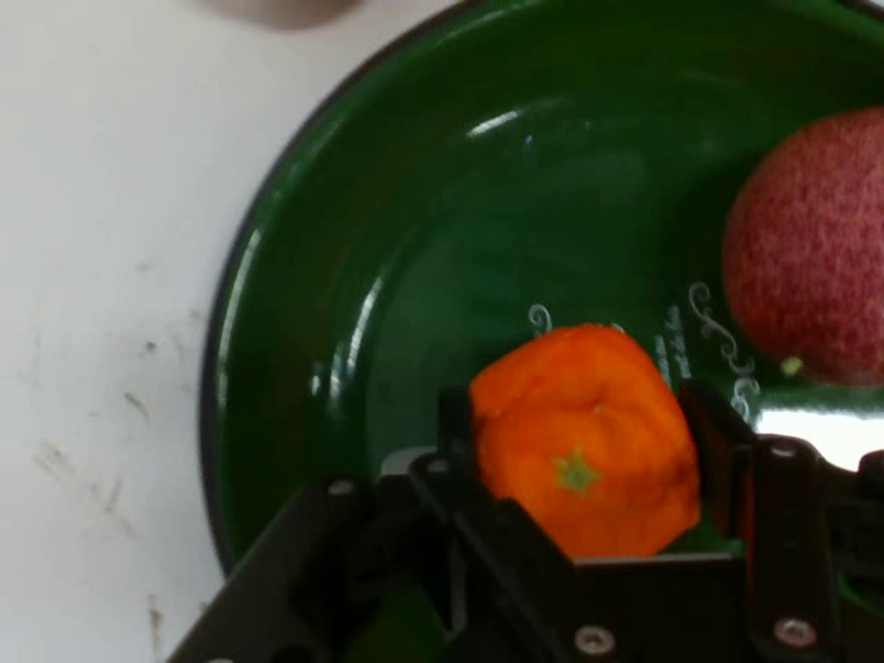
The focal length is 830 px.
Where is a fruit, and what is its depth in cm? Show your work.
Position in the image: (803, 256)
Endpoints: (803, 130), (803, 373)
Apparent span = 373 - 130 = 243 px
Real span: about 5.4 cm
Depth = focal length * real span / apparent span = 830 * 5.4 / 243 = 18.4 cm
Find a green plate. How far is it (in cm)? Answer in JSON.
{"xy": [529, 169], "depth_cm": 22.7}
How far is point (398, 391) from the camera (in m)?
0.228
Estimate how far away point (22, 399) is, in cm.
24.4
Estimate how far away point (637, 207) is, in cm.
22.4
